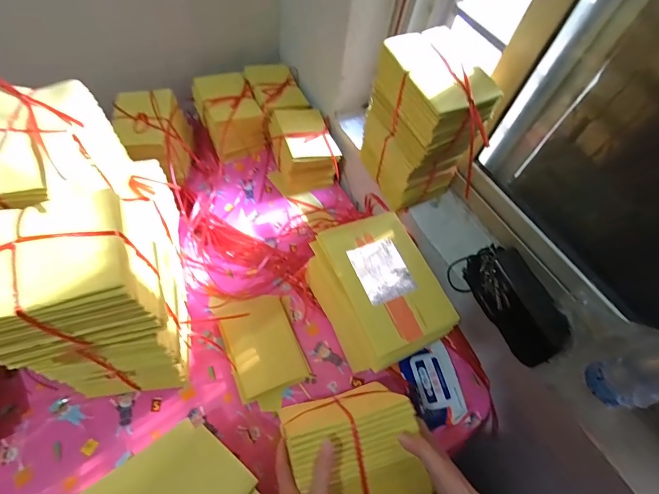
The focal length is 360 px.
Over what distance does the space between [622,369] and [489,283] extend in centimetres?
21.4

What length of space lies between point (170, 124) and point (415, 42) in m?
0.534

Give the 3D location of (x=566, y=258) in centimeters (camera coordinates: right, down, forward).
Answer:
(39.0, 2.0, 59.7)

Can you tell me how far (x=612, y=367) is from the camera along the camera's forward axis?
1.597 ft

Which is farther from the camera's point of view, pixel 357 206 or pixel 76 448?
pixel 357 206

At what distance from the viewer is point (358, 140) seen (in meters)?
0.819

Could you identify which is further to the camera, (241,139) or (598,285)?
(241,139)

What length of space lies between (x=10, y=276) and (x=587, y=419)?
0.746 m

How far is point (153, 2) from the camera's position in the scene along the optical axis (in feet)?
2.401

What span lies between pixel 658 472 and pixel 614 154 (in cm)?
82.9

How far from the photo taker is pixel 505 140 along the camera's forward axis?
66.5 centimetres

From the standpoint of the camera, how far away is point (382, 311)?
58.8 cm

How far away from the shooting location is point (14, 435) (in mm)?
570

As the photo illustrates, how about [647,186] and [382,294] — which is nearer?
[382,294]

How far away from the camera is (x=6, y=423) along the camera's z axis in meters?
0.574

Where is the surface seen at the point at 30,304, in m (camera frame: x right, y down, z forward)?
(-0.258, 0.049, 0.313)

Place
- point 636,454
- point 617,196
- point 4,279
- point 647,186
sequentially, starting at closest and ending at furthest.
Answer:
point 4,279 → point 636,454 → point 617,196 → point 647,186

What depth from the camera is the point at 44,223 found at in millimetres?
350

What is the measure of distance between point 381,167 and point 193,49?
0.499 metres

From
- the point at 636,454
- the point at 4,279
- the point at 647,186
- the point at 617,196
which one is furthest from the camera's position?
the point at 647,186

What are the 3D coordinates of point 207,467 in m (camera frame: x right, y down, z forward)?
(-0.157, 0.283, 0.465)

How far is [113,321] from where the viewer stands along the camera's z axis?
1.235 feet

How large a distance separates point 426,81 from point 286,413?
524mm
